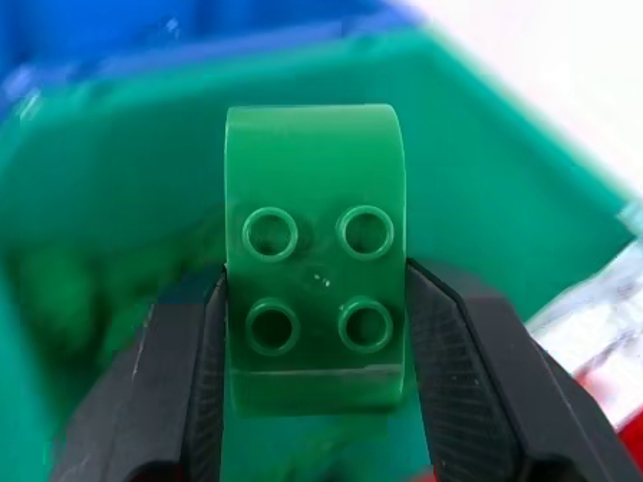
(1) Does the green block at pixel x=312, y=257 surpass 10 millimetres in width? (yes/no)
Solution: yes
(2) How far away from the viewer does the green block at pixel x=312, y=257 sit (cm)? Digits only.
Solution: 9.4
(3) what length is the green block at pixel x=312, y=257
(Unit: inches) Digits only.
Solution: 2.1
